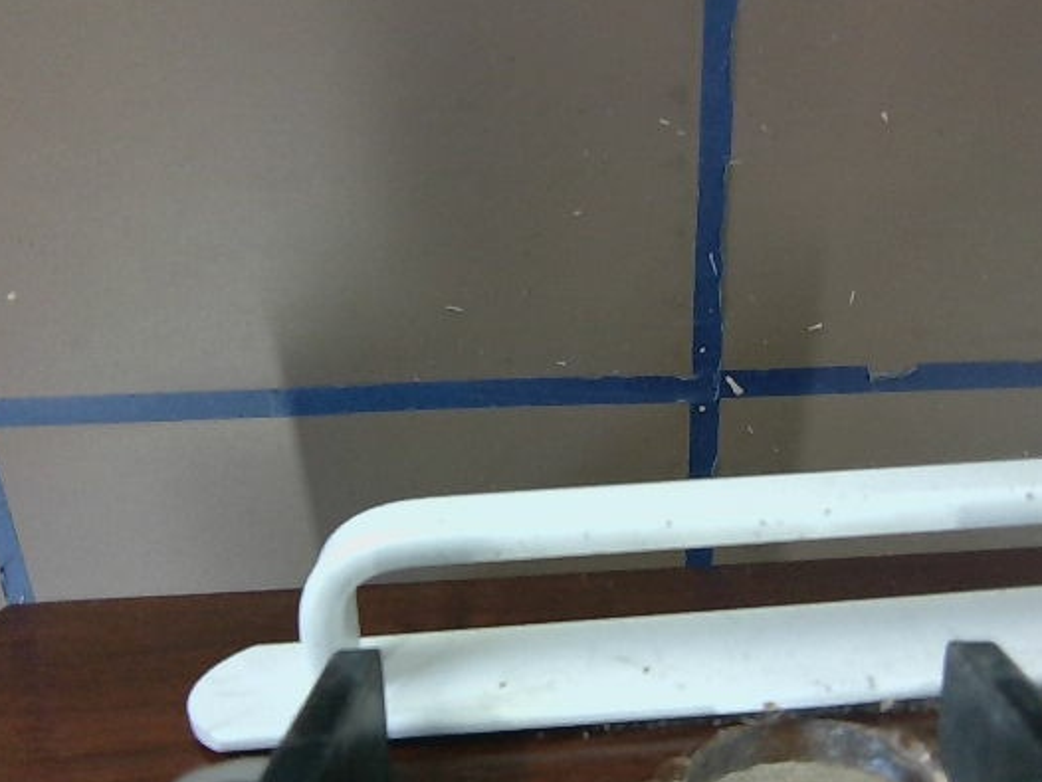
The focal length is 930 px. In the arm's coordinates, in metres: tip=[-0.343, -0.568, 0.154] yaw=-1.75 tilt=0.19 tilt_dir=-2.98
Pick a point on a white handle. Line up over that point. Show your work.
White handle: pixel (743, 511)
Going straight down, the gripper lands at: (639, 541)
Error right in the picture ≈ 0.020 m
Error up in the picture ≈ 0.012 m
Picture right, in the arm's axes = (cos(yaw), sin(yaw)) = (cos(-1.75), sin(-1.75)) = (-0.178, -0.984)
Picture up, in the arm's axes = (-sin(yaw), cos(yaw)) = (0.984, -0.178)
Move = error right × picture right + error up × picture up = 0.020 × (-0.178, -0.984) + 0.012 × (0.984, -0.178) = (0.008, -0.022) m
Target = tip + move = (-0.343, -0.568) + (0.008, -0.022) = (-0.335, -0.590) m
Length of the move = √(0.008² + (-0.022)²) = 0.023 m
Lined up before moving (within 0.02 m)? 0.023 ≥ 0.02, so no
